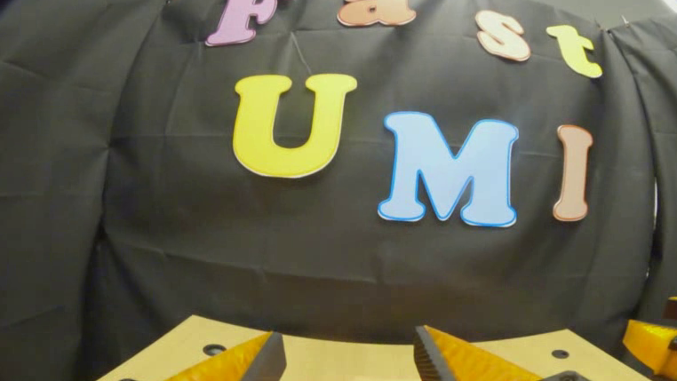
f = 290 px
Measure how far the point at (433, 252) and the point at (341, 170) are from each other. (in mm) -> About 257 mm.
What's the distance to the point at (341, 170) from the camera position? (in mm) -> About 546 mm.
Let me check the distance from the point at (365, 303) to the point at (522, 171). (in mm) -> About 457 mm.
depth from camera for the point at (365, 303)
(in mm) -> About 523 mm.
For this image, determine the depth of the point at (522, 171). (in mm) -> About 515 mm.
Give the depth of the point at (433, 252) relative to the camera. (in mm) -> About 522 mm.
